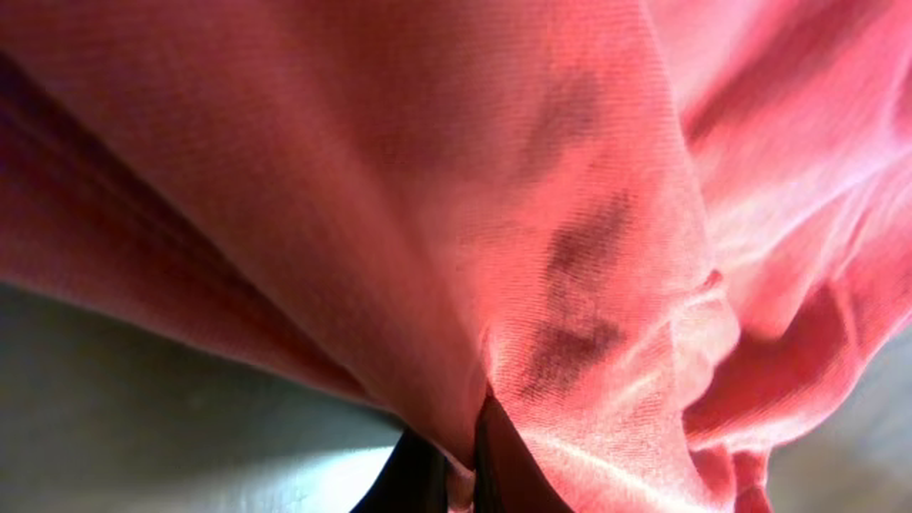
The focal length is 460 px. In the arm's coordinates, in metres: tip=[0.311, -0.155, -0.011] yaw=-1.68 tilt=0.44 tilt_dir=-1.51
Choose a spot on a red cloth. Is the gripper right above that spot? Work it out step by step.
Red cloth: pixel (416, 198)
Going straight down, the gripper lands at: (449, 413)
Error right in the image ≈ -0.006 m
Error up in the image ≈ 0.048 m
Image right, in the arm's axes = (cos(yaw), sin(yaw)) = (cos(-1.68), sin(-1.68)) = (-0.109, -0.994)
Image up, in the arm's axes = (-sin(yaw), cos(yaw)) = (0.994, -0.109)
Move = error right × image right + error up × image up = -0.006 × (-0.109, -0.994) + 0.048 × (0.994, -0.109) = (0.048, 0.001) m
Goal = tip + move = (0.311, -0.155) + (0.048, 0.001) = (0.359, -0.154) m
Length of the move = √(0.048² + 0.001²) = 0.048 m
Lined up (within 0.02 m)? 0.048 ≥ 0.02, so no
